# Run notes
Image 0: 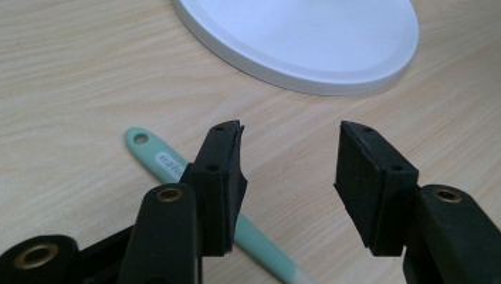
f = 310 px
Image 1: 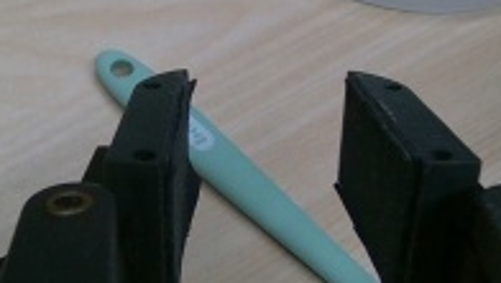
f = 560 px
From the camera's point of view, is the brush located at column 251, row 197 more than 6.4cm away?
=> yes
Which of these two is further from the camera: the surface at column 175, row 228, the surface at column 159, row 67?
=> surface at column 159, row 67
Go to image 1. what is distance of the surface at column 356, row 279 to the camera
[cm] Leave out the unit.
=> 15.8
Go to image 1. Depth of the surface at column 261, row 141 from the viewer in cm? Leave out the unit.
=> 17.7
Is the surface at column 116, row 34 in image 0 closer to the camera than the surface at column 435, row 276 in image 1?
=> no
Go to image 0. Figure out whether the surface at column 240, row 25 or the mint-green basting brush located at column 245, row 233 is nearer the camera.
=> mint-green basting brush located at column 245, row 233
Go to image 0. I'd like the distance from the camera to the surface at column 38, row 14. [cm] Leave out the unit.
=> 19.4
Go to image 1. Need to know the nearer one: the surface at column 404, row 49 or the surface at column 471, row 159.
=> surface at column 471, row 159
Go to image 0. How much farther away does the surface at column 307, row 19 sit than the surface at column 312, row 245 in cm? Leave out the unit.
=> 7.6
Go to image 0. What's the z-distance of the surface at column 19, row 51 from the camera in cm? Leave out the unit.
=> 17.8
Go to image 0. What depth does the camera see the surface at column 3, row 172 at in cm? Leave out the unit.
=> 14.4
